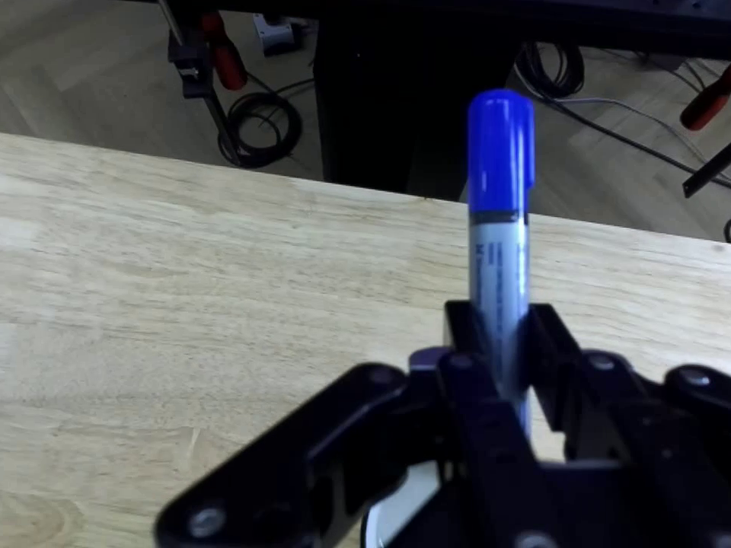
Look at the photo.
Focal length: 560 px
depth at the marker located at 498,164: 16.1 centimeters.
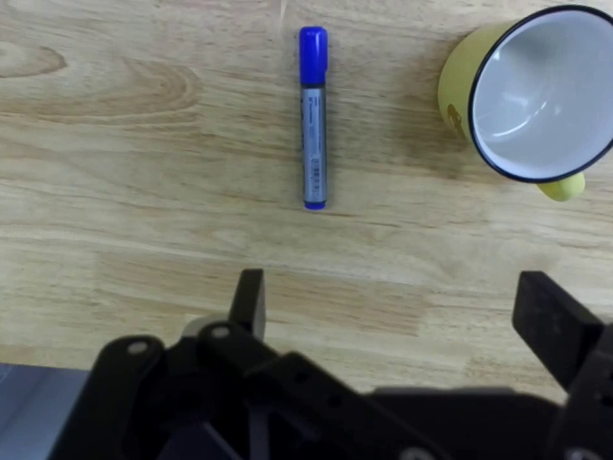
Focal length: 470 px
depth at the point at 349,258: 39.0 centimeters.
